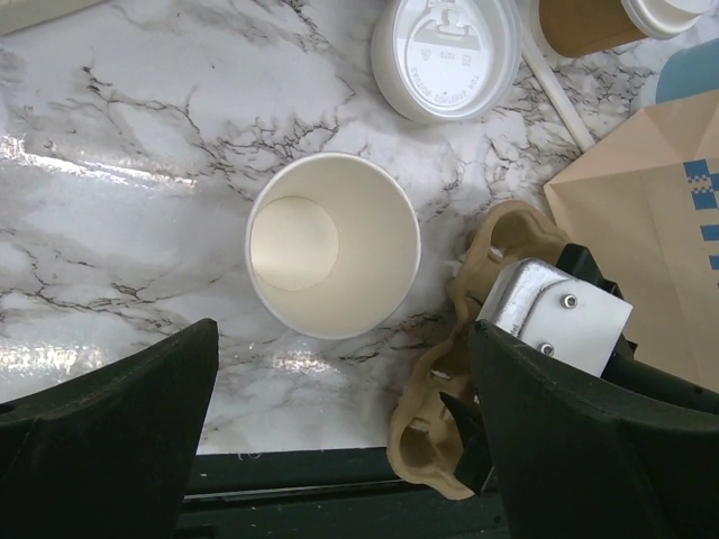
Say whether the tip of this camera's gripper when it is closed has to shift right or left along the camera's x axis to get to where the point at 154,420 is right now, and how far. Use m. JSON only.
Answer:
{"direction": "left", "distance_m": 0.042}

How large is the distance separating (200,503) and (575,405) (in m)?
0.28

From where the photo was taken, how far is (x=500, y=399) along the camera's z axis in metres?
0.12

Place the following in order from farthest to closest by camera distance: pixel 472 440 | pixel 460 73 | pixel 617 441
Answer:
pixel 460 73 → pixel 472 440 → pixel 617 441

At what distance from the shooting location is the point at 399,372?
332 millimetres

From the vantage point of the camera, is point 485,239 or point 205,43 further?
point 485,239

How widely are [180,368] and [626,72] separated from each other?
46.1 cm

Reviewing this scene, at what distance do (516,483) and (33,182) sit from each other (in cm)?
26.8

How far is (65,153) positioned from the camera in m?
0.24

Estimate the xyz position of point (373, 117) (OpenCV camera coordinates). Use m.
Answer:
(0.008, -0.110, 0.307)

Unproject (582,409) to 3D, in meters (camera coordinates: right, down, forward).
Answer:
(0.038, 0.023, 0.075)

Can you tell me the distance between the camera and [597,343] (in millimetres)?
163

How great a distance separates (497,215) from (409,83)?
0.10 meters

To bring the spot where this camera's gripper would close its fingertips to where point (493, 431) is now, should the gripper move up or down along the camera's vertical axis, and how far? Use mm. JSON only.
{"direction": "down", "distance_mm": 26}

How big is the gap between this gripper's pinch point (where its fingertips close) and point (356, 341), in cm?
16.9

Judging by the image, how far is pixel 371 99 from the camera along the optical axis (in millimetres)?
305

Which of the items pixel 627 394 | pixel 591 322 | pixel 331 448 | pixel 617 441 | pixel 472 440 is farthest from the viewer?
pixel 331 448

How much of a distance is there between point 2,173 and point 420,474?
0.30 meters

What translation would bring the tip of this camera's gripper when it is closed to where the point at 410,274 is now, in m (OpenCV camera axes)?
(0.031, -0.019, 0.077)

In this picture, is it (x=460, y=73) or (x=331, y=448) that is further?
(x=331, y=448)

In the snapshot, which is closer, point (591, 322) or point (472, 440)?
point (591, 322)

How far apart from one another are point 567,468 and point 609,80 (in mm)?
422

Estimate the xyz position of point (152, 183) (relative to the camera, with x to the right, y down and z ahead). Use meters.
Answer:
(-0.123, -0.053, 0.256)

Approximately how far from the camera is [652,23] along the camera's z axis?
280 mm

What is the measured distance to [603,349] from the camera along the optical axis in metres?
0.16

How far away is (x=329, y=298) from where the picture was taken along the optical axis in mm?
271

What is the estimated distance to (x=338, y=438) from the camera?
31.6cm
